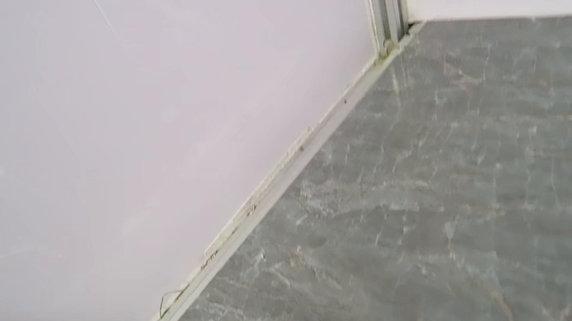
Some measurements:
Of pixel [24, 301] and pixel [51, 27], pixel [51, 27] is higher.
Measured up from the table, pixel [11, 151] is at 13.0 cm.
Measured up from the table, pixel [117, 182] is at 7.0 cm.
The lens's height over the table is 21.0 cm.
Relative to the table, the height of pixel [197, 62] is 10.1 cm.
